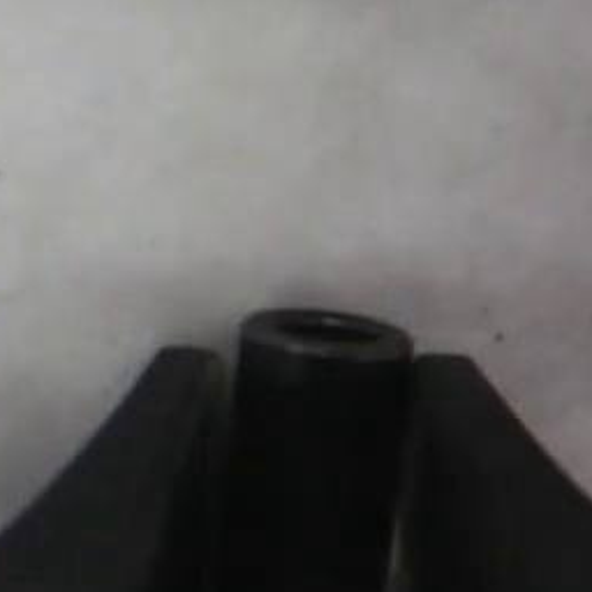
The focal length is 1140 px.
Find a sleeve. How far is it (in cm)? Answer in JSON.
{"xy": [308, 551], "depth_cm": 10.5}
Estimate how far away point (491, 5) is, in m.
0.124
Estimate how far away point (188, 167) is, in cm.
11.8
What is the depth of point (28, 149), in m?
0.115
